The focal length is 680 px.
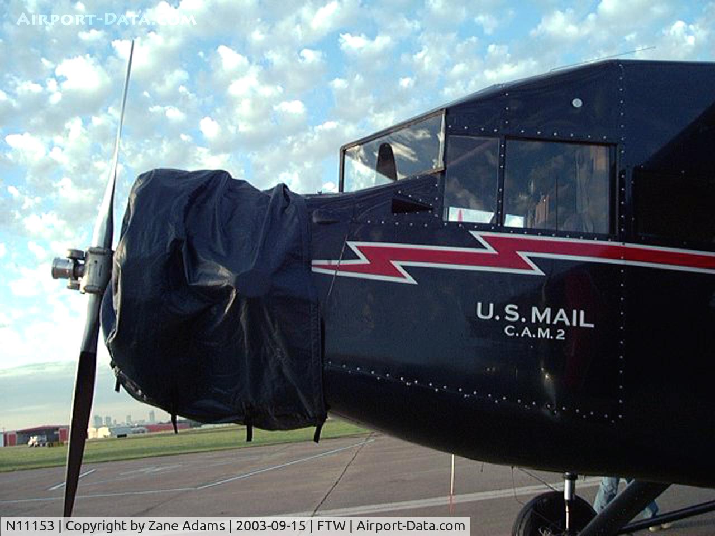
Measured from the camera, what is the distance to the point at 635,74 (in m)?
4.46

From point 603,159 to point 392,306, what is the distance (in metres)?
1.66

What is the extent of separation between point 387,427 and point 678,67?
10.1 feet

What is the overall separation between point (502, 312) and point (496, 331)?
4.9 inches

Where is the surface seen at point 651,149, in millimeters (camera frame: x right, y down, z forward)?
(1882, -756, 4328)

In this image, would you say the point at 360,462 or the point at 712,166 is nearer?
the point at 712,166

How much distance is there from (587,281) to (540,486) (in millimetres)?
7702

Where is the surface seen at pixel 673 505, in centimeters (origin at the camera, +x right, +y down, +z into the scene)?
(437, 329, 936)

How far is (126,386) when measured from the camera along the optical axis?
4.12 m

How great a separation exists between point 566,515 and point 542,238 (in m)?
3.26

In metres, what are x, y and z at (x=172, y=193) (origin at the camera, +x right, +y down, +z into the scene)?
(-1.16, -0.47, 4.23)

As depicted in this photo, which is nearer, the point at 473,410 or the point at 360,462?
the point at 473,410

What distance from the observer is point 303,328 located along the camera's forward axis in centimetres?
406

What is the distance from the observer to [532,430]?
13.7 ft

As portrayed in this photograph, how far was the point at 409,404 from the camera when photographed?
416 centimetres

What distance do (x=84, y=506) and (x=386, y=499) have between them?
5979 millimetres

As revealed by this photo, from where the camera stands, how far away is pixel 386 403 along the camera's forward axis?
4164mm

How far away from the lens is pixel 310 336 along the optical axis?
4066 millimetres

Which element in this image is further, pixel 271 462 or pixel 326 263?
pixel 271 462

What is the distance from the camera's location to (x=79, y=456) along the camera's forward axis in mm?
4414

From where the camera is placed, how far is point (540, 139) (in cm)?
439
